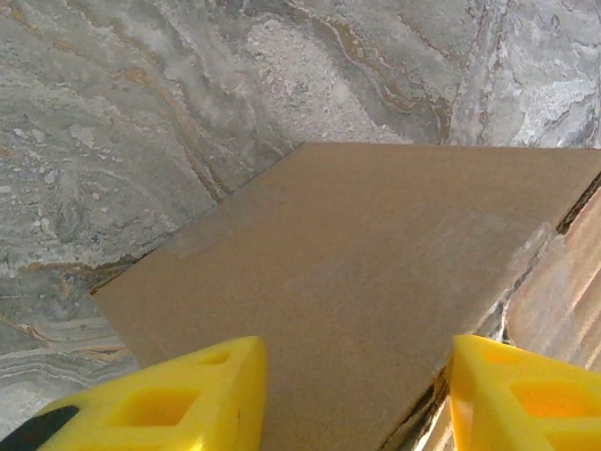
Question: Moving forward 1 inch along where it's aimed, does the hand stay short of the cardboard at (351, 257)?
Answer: Yes.

